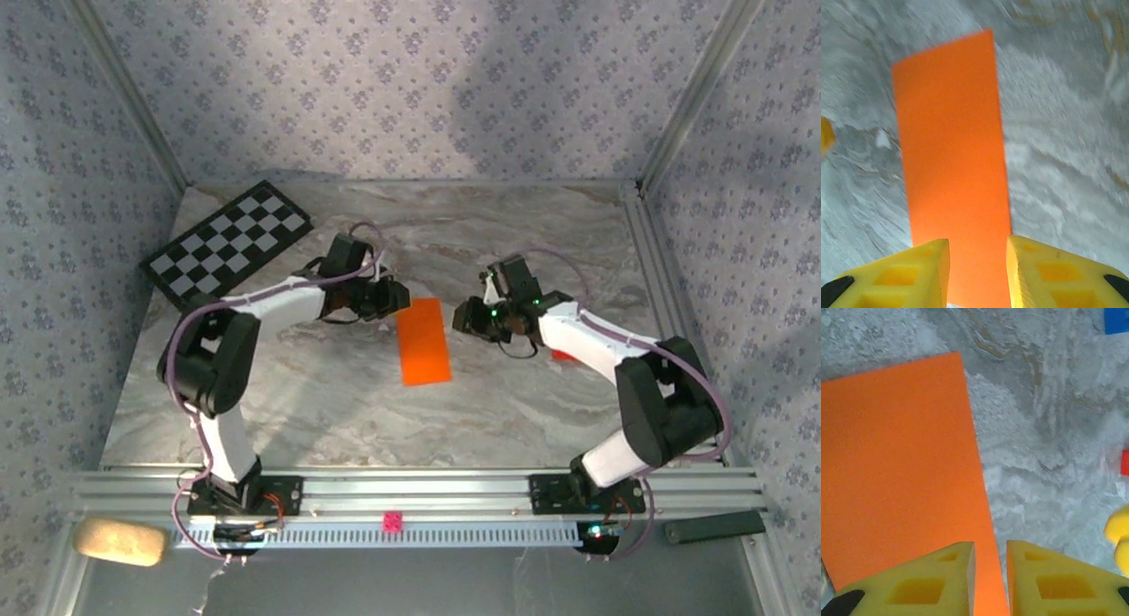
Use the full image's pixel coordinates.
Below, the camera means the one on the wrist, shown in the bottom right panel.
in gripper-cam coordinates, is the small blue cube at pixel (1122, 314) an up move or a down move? up
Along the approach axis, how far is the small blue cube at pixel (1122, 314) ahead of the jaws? approximately 23.7 cm
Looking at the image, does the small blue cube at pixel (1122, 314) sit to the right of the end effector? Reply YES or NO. YES
